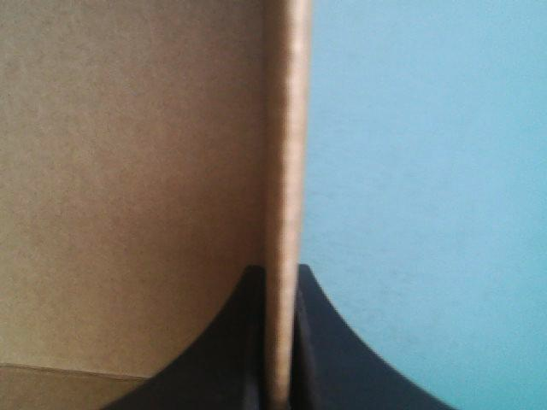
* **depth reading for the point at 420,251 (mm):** 289
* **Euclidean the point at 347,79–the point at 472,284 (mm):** 165
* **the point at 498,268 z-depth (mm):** 298
